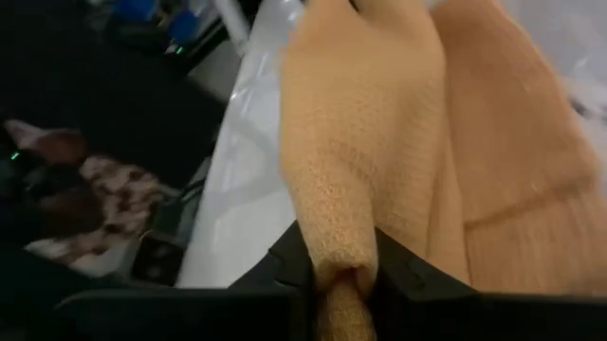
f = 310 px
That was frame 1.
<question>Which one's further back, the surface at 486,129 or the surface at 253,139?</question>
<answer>The surface at 253,139.</answer>
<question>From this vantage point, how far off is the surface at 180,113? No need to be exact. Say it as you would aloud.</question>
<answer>Two hundred twenty-eight centimetres.</answer>
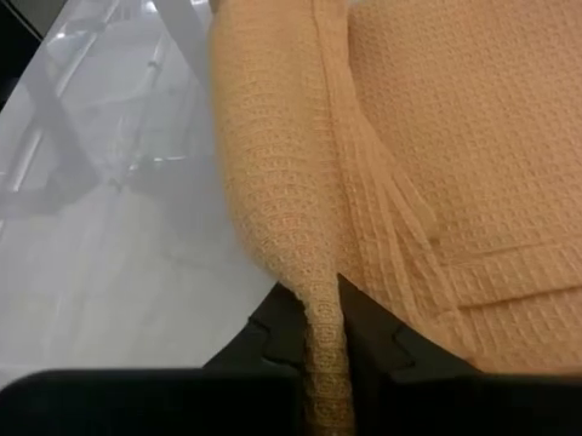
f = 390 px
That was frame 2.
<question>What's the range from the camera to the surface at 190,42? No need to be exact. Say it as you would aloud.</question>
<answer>Twenty-four centimetres.</answer>
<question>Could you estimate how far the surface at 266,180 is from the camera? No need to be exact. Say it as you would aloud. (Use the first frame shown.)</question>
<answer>Twenty-five centimetres.</answer>
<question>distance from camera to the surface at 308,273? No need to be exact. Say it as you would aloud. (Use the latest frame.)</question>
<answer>Nine centimetres.</answer>
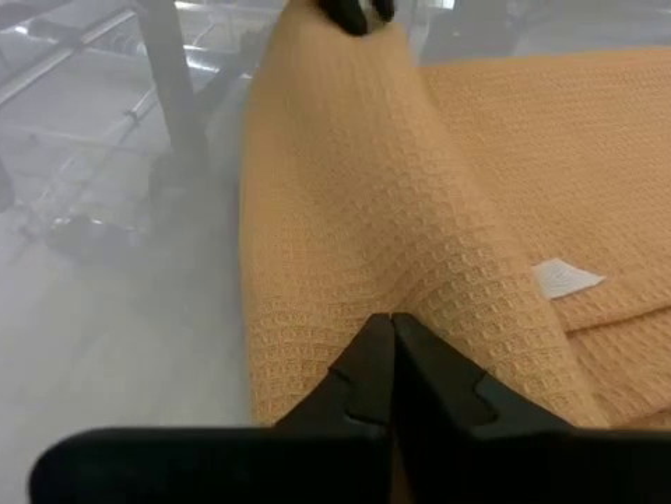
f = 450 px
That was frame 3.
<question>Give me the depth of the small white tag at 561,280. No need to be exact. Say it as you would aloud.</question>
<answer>Fourteen centimetres.</answer>
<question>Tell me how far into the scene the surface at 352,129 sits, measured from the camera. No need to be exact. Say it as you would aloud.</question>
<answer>Fifteen centimetres.</answer>
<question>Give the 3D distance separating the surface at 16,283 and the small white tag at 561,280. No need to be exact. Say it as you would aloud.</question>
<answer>Seventeen centimetres.</answer>
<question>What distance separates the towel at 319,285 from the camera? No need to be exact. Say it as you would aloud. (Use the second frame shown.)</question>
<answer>Nine centimetres.</answer>
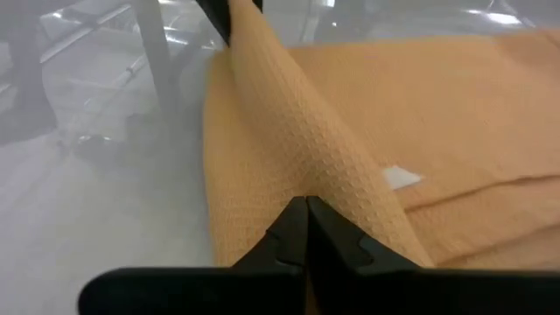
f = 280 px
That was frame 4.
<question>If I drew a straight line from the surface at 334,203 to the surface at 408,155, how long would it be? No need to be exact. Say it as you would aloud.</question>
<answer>Eight centimetres.</answer>
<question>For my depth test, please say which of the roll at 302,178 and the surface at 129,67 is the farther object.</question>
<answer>The surface at 129,67.</answer>
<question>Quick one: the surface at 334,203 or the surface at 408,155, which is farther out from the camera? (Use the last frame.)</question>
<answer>The surface at 408,155.</answer>
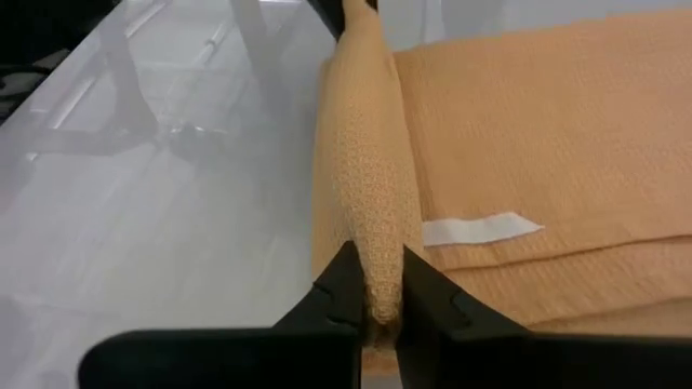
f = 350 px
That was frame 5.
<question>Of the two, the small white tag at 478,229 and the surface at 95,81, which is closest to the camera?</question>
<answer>The small white tag at 478,229.</answer>
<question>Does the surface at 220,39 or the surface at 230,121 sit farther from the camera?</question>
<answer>The surface at 220,39.</answer>
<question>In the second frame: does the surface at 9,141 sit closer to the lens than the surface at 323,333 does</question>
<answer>No.</answer>
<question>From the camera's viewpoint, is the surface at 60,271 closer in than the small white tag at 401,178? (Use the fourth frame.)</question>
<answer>Yes.</answer>
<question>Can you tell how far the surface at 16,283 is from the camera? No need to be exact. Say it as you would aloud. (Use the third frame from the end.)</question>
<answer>Fourteen centimetres.</answer>
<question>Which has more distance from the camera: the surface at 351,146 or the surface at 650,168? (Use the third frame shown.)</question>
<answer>The surface at 650,168.</answer>
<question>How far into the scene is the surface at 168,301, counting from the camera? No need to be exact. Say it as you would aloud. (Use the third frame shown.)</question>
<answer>Fourteen centimetres.</answer>
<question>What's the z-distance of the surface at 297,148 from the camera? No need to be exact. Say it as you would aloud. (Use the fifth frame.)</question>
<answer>Twenty centimetres.</answer>
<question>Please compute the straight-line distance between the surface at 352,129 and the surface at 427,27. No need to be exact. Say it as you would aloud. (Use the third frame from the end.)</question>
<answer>Nineteen centimetres.</answer>
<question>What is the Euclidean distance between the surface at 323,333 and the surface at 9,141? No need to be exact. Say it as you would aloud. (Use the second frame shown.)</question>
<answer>Twenty-six centimetres.</answer>
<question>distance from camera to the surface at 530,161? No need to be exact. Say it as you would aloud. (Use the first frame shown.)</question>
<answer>Twelve centimetres.</answer>
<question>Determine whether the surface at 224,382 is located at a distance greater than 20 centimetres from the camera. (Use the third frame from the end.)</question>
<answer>No.</answer>
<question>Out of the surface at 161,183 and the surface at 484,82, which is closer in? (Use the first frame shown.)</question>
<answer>The surface at 484,82.</answer>
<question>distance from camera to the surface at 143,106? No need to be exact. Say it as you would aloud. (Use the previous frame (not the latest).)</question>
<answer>Nineteen centimetres.</answer>
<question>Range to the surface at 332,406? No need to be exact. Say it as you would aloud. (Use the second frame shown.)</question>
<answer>Eight centimetres.</answer>
